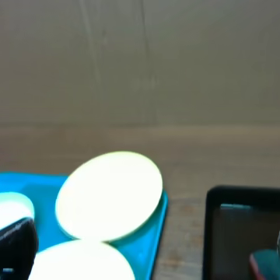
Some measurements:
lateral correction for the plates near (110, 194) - Left.
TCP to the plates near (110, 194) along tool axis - 29.5 centimetres.
